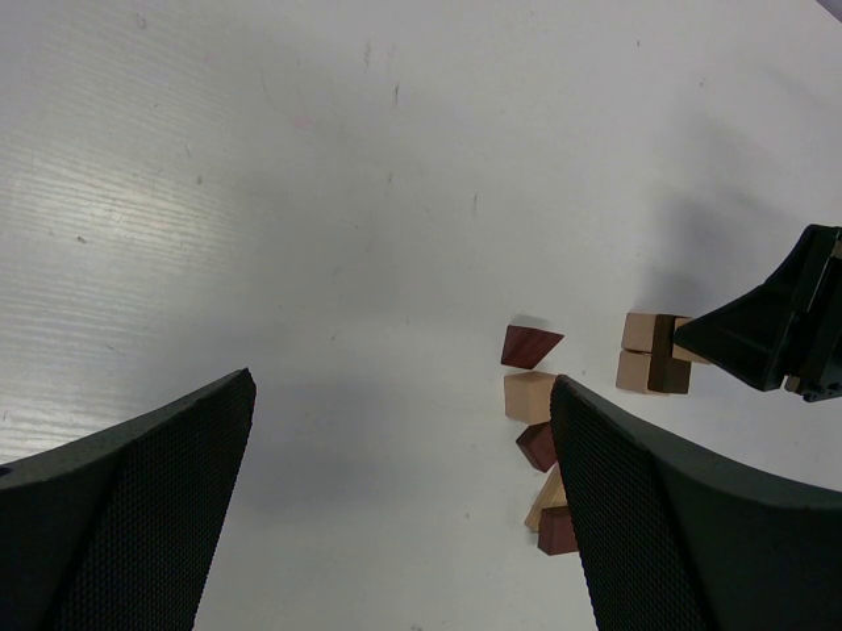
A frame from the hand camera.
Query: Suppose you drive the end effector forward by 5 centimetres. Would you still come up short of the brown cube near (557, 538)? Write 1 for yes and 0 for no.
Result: 0
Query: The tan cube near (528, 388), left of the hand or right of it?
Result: Hmm, right.
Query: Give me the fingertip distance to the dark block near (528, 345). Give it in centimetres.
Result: The fingertips are 22.4 centimetres from the dark block near (528, 345).
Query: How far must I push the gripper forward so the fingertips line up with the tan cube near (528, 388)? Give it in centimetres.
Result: Roughly 10.5 centimetres ahead of the tips.
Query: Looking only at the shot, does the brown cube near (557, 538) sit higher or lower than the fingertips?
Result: In the shot, the brown cube near (557, 538) appears lower than the fingertips.
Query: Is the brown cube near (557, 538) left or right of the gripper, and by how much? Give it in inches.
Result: That's 4.1 inches right.
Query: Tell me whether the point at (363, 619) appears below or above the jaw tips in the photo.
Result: The point at (363, 619) appears below the jaw tips in the photo.
